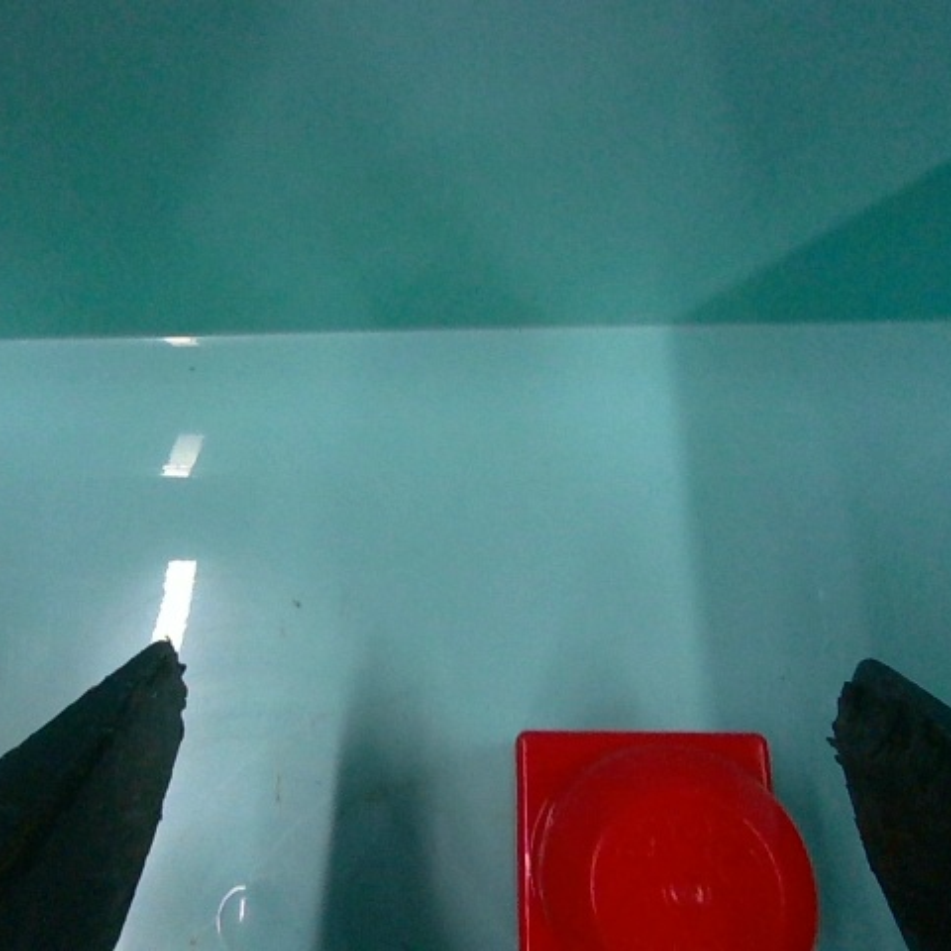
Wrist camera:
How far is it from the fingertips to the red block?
2.8 centimeters

